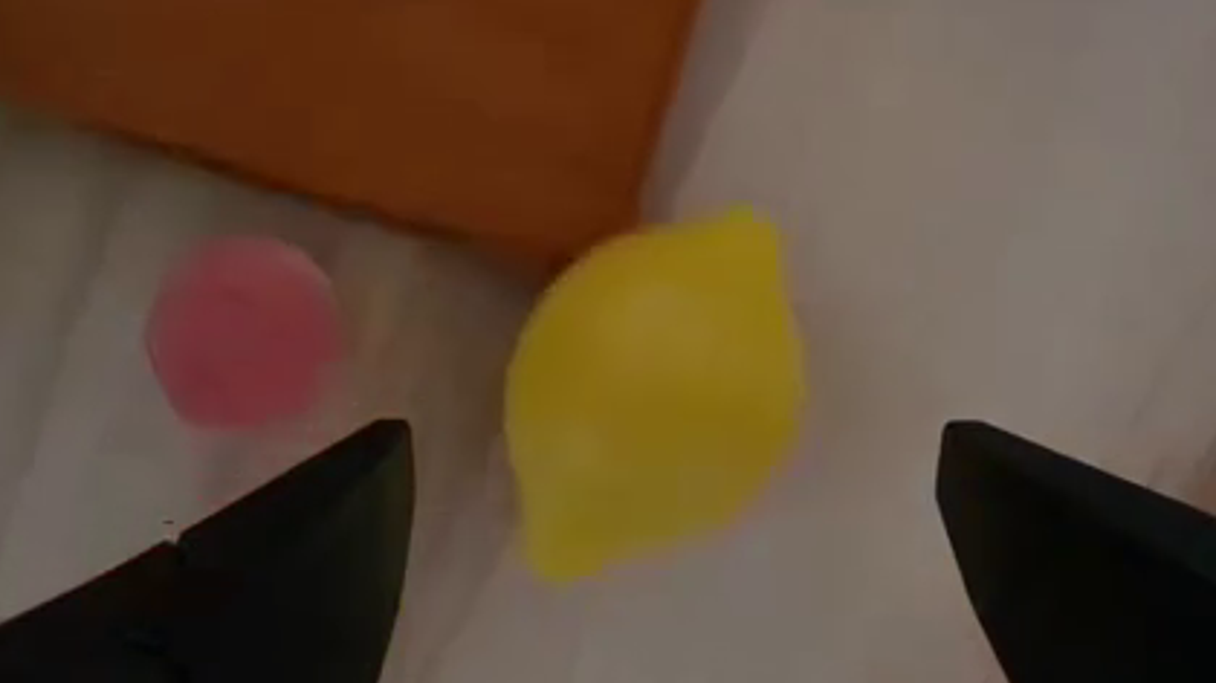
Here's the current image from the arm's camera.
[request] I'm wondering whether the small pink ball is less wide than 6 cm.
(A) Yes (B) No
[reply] A
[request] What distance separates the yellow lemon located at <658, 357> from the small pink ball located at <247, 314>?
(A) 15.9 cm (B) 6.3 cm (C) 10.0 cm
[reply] B
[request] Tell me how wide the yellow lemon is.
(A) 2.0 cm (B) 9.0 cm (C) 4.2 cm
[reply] C
